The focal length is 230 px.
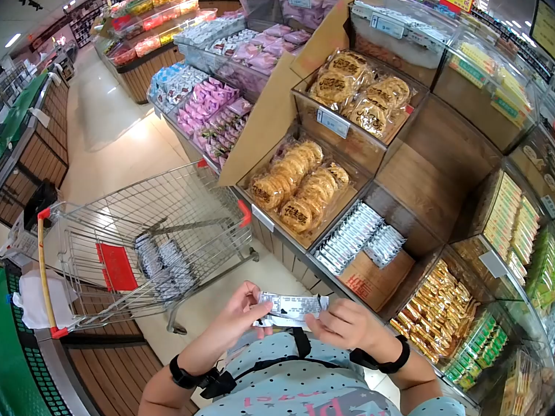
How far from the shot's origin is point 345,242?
673 millimetres

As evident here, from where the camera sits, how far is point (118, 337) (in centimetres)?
83.5

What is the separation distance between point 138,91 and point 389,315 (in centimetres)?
295.1

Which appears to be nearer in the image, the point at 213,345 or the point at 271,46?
the point at 213,345

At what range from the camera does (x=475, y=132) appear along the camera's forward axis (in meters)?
0.455

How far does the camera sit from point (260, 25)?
0.777 meters

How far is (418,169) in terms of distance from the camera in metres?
0.642

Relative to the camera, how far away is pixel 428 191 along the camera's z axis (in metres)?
0.611

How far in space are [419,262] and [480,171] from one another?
376mm

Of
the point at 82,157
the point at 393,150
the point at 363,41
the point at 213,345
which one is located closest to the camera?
the point at 213,345

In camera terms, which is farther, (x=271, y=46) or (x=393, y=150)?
(x=393, y=150)

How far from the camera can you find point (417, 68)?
51.0 cm

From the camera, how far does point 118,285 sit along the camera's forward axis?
66.0 cm

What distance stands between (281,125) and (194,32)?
663 mm

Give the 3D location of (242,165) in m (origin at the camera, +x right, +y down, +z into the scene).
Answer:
(-0.102, -0.125, 0.651)

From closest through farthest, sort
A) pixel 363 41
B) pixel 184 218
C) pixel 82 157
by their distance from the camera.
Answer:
pixel 363 41
pixel 184 218
pixel 82 157

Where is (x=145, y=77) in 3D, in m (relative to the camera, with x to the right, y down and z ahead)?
(-1.467, -1.460, 1.894)

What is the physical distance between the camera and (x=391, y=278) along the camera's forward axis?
25.54 inches

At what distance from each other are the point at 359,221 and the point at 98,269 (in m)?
0.947

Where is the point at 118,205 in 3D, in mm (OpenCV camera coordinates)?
(-658, -7, 766)

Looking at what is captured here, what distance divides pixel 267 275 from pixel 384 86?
1.189 meters

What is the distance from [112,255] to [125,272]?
8.8cm

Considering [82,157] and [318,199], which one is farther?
[82,157]
